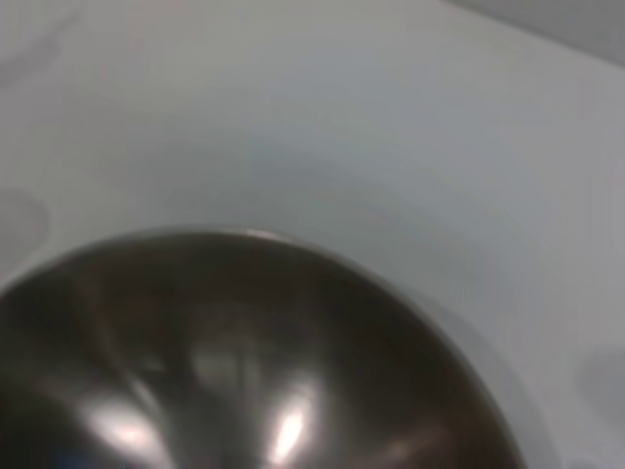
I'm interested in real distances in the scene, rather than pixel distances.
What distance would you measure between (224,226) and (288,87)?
103 millimetres

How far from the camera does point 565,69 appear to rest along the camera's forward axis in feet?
1.220

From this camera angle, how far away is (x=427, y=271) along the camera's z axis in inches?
12.25

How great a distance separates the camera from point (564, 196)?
331 mm

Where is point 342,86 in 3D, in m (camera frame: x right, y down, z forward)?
(0.014, -0.093, 0.369)

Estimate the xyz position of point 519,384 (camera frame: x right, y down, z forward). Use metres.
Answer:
(0.095, 0.071, 0.283)

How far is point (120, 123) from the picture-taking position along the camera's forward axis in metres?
0.362

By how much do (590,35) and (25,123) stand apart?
35.6 centimetres

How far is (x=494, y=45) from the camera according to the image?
0.382 meters

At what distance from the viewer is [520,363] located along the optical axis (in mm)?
288

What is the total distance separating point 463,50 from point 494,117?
0.055 meters

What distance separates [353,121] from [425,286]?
0.113 metres

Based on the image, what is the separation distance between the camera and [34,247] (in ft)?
1.065

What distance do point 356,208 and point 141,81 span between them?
16.4cm

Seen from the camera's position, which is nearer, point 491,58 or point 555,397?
point 555,397

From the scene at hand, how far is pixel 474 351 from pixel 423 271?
4.8 centimetres

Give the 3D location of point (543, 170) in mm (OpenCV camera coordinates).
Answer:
(128, -37, 339)

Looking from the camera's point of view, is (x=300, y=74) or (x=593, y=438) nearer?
(x=593, y=438)

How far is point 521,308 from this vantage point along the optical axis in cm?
30.1

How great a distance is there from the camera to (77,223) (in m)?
0.331
